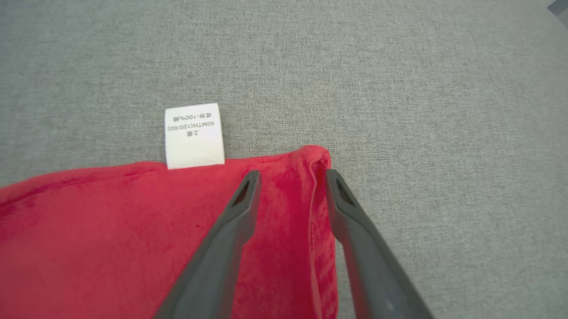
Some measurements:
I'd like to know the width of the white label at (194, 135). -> about 27 mm
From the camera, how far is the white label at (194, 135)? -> about 107 mm
